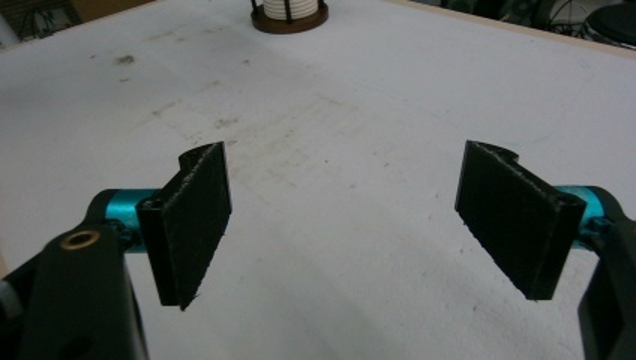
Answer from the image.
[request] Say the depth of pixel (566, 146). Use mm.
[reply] 241
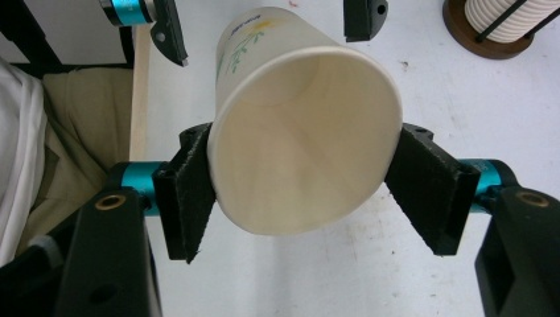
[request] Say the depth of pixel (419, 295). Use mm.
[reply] 230
